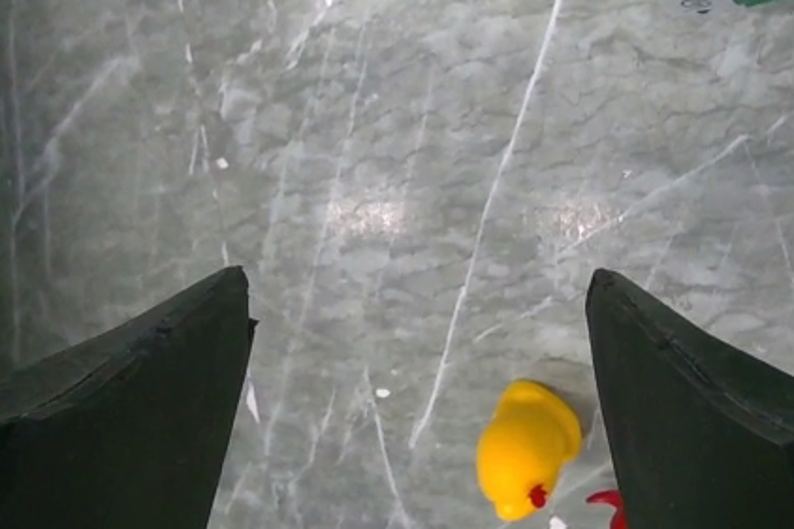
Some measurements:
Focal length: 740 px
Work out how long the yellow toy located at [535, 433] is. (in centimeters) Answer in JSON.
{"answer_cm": 5.3}
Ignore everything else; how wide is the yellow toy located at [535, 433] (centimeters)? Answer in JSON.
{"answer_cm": 3.5}
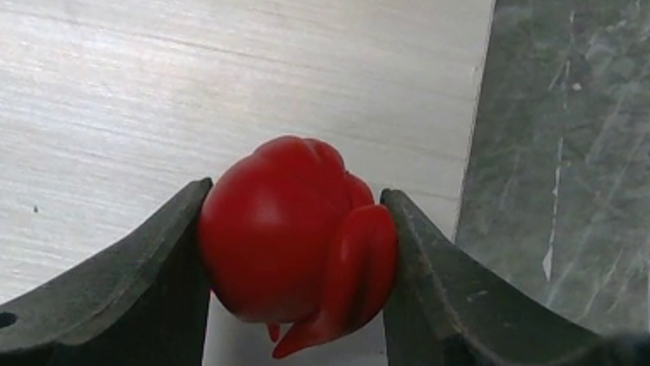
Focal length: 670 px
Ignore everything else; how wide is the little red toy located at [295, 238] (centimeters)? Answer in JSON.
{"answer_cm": 3.3}
